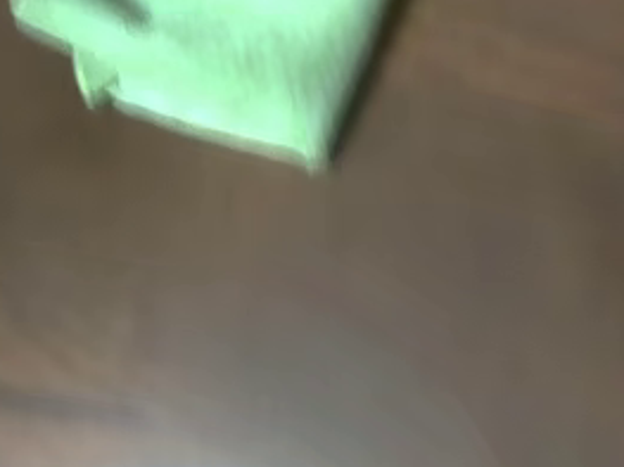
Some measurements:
(1) The surface at (x=13, y=359) — depth?
Solution: It's 34.7 centimeters away.
(2) the depth at the surface at (x=368, y=456)?
Solution: It's about 29.1 centimeters away.
(3) How far apart, point to point, are the surface at (x=13, y=359) and the surface at (x=314, y=397)?
Solution: Approximately 14.3 centimeters.
(4) Using depth, how far is the surface at (x=368, y=456) from the surface at (x=489, y=200)?
Solution: Around 11.2 centimeters, point to point.
